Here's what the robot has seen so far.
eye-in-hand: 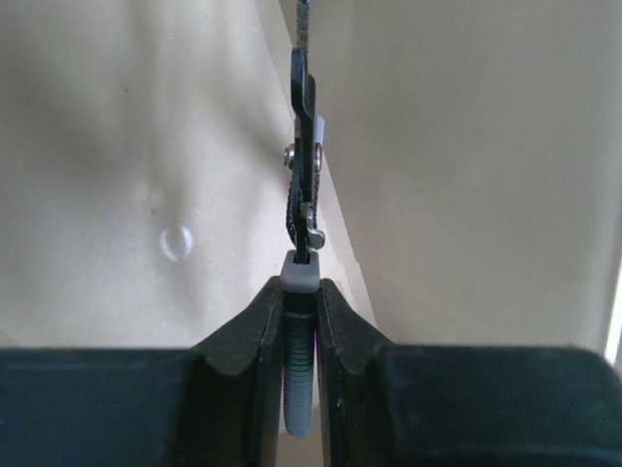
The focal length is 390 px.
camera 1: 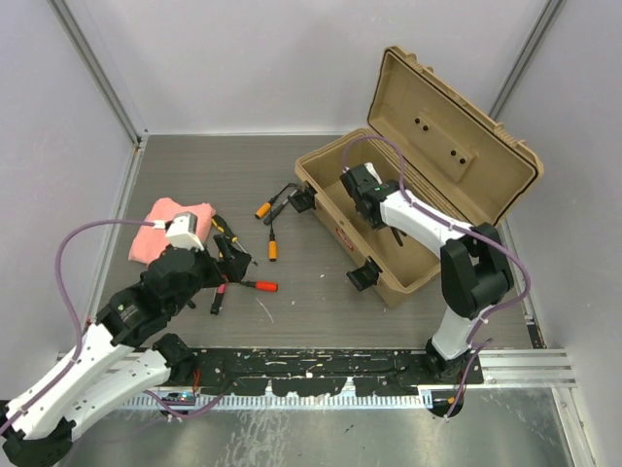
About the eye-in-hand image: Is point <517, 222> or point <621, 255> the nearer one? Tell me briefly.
Going with point <621, 255>.
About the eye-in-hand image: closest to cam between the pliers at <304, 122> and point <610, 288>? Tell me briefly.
The pliers at <304, 122> is closer to the camera.
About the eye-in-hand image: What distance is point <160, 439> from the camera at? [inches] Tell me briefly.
I'd say 1.3 inches.
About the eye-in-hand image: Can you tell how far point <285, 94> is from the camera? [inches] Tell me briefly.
Close to 8.1 inches.
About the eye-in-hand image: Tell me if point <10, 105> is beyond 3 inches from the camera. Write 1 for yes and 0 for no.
1
